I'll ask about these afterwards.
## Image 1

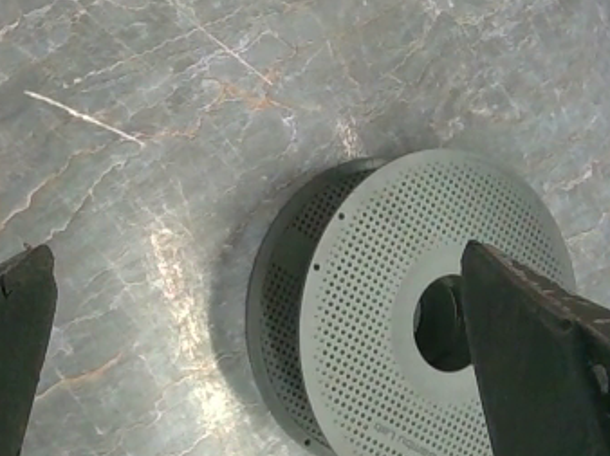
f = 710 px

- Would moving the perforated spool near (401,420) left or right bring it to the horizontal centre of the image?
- left
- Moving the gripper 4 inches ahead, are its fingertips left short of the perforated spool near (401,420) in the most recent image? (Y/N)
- N
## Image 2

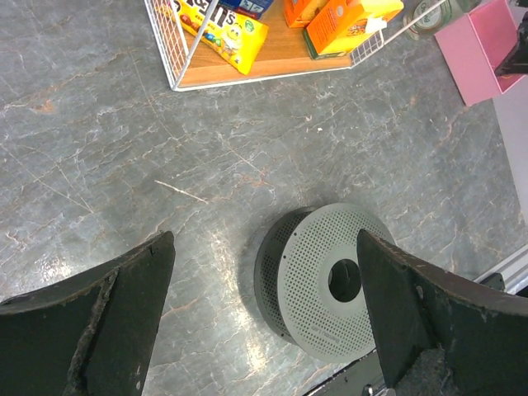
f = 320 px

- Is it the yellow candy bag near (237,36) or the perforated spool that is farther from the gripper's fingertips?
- the yellow candy bag
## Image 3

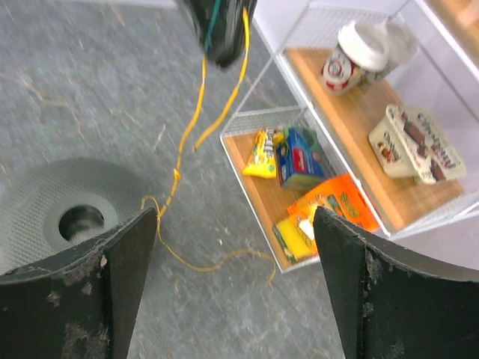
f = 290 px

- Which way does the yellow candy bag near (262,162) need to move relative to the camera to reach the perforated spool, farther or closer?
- closer
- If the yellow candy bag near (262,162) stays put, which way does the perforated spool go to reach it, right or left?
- right
